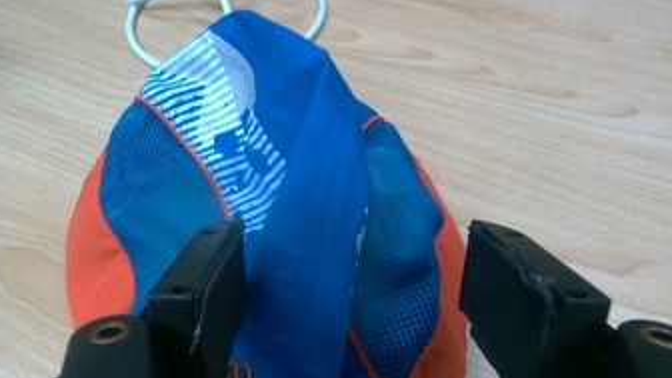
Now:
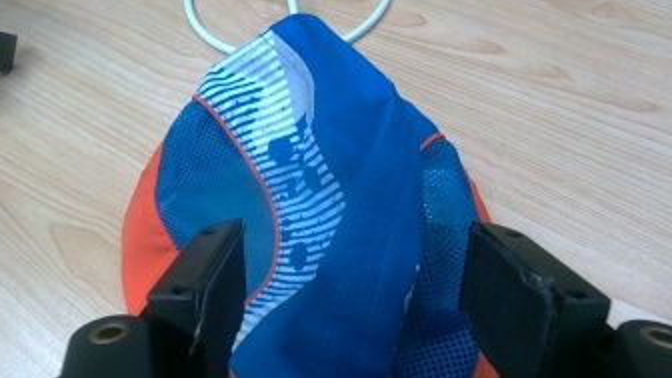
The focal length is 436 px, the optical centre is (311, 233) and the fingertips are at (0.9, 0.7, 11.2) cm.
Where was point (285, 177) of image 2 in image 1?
[232, 168]
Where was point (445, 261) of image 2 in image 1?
[395, 220]
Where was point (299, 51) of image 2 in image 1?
[237, 46]
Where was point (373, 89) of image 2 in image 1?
[312, 65]
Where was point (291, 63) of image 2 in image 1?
[230, 59]
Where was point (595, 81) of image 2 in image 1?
[516, 75]
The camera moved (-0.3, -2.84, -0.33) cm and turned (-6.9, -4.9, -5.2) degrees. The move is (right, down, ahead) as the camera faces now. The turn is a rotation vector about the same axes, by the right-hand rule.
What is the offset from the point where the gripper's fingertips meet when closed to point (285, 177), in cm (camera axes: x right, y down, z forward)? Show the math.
Match in image 1: (232, 168)
Lens distortion: small
With the camera's turn undone = (232, 168) rotated by (6.9, 4.9, 5.2) degrees = (277, 109)
Disparity in y = 109 − 177 = -68 px
Pixels from centre = 109 − 233 = -124 px
Depth = (focal length × move down − pixels from centre × move ahead) ÷ disparity = (436 × (-2.84) − (-124) × (-0.33)) ÷ (-68) = (-1238.24 − 40.92) ÷ (-68) = -1279.16 ÷ (-68) = 18.8 cm
Right of the camera = (x − centre x) × depth ÷ focal length = (285 − 311) × 18.8 ÷ 436 = -1.1 cm
Down from the camera = (y − centre y) × depth ÷ focal length = (177 − 233) × 18.8 ÷ 436 = -2.4 cm
From the fingertips = (right, down, depth) − fingertips = (-1.1, -2.4, 18.8) − (0.9, 0.7, 11.2) = (-2.0, -3.1, 7.6) cm
Between the fingers? no
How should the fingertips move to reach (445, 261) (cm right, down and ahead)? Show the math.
Match in image 1: (395, 220)
Lens distortion: small
With the camera's turn undone = (395, 220) rotated by (6.9, 4.9, 5.2) degrees = (439, 176)
Disparity in y = 176 − 261 = -85 px
Pixels from centre = 176 − 233 = -57 px
Depth = (focal length × move down − pixels from centre × move ahead) ÷ disparity = (436 × (-2.84) − (-57) × (-0.33)) ÷ (-85) = (-1238.24 − 18.81) ÷ (-85) = -1257.05 ÷ (-85) = 14.8 cm
Right of the camera = (x − centre x) × depth ÷ focal length = (445 − 311) × 14.8 ÷ 436 = 4.5 cm
Down from the camera = (y − centre y) × depth ÷ focal length = (261 − 233) × 14.8 ÷ 436 = 1.0 cm
From the fingertips = (right, down, depth) − fingertips = (4.5, 1.0, 14.8) − (0.9, 0.7, 11.2) = (3.6, 0.3, 3.6) cm
Between the fingers? no
